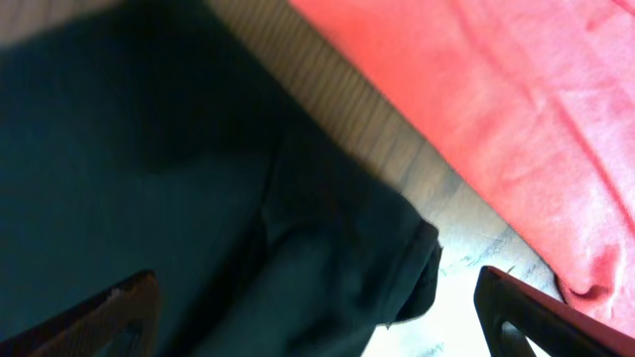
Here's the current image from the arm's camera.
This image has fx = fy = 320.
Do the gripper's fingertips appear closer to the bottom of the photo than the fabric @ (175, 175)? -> Yes.
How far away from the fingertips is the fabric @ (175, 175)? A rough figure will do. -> Looks like 0.12 m.
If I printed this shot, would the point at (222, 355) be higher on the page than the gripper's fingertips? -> No.
